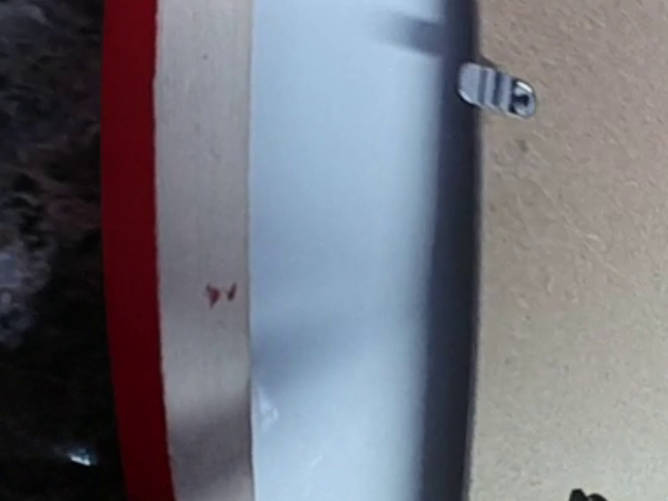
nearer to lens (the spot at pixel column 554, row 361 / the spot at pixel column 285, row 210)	The spot at pixel column 285, row 210.
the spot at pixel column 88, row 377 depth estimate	94 millimeters.
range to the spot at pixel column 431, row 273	122 millimeters.
